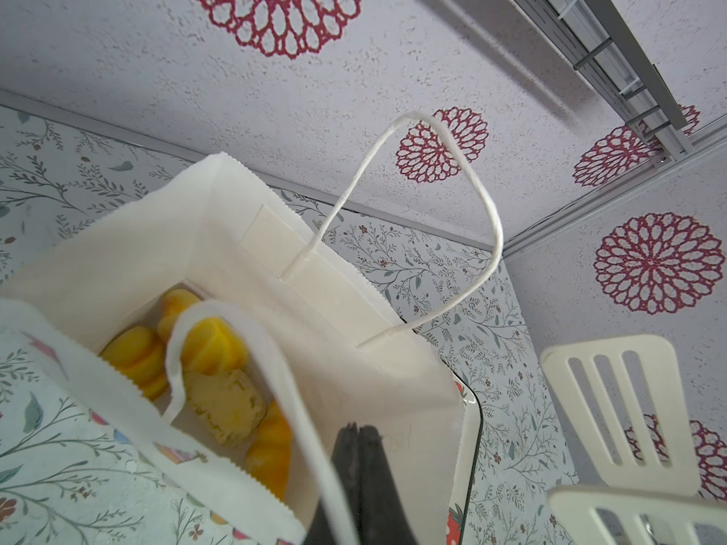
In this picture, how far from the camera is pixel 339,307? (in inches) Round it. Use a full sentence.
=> The distance from the camera to pixel 339,307 comes out to 9 inches.
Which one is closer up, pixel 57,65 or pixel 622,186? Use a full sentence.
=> Weighing pixel 57,65 against pixel 622,186 for camera distance, the nearer is pixel 57,65.
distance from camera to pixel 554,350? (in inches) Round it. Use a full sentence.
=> Along the camera's viewing axis, pixel 554,350 is 7 inches out.
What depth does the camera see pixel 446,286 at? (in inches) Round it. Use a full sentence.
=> The camera sees pixel 446,286 at a depth of 27 inches.
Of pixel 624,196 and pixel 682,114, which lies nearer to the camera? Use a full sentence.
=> Between pixel 624,196 and pixel 682,114, the one that comes first in depth is pixel 682,114.
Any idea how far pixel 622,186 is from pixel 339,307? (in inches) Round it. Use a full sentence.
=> The segment joining pixel 622,186 and pixel 339,307 has a length of 33 inches.
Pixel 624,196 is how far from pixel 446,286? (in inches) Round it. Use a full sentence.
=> The distance separating pixel 446,286 and pixel 624,196 is roughly 19 inches.
